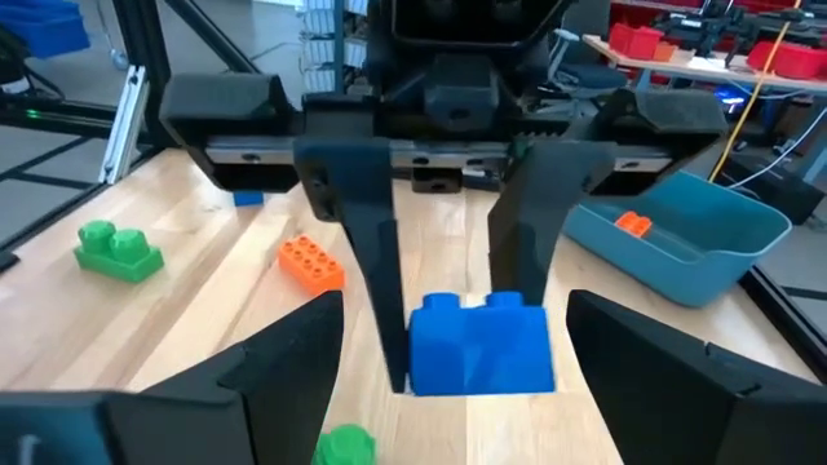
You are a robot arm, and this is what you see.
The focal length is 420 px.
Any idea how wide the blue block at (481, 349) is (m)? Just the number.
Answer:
0.022
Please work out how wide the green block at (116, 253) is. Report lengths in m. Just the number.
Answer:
0.043
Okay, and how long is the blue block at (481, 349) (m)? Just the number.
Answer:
0.035
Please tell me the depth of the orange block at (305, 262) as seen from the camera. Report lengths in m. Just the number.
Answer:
0.375
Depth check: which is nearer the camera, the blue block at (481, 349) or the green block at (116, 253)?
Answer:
blue block
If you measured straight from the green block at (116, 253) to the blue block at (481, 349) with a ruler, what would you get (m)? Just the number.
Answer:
0.364
